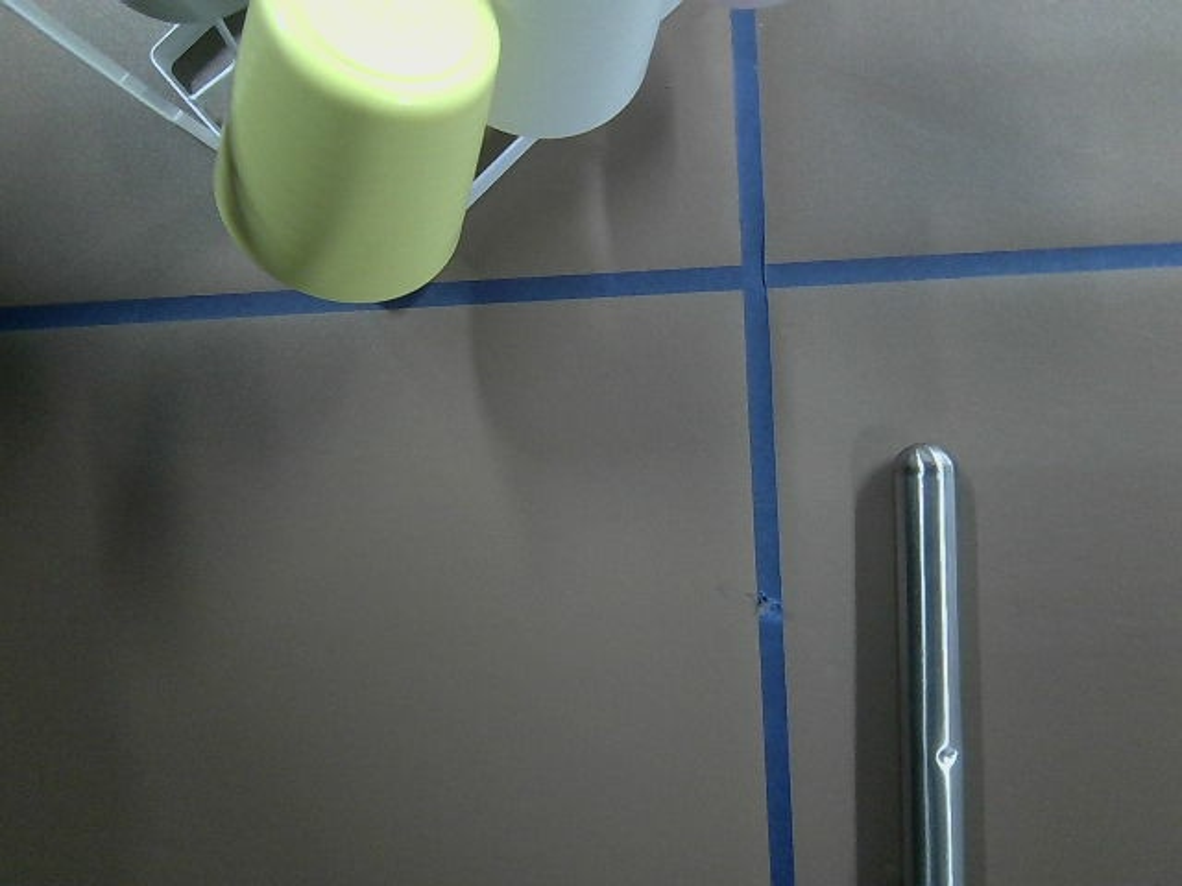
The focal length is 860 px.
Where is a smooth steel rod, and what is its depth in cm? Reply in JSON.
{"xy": [924, 667], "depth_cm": 33.1}
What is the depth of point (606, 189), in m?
0.347
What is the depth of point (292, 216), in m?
0.228
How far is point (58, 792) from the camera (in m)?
0.358
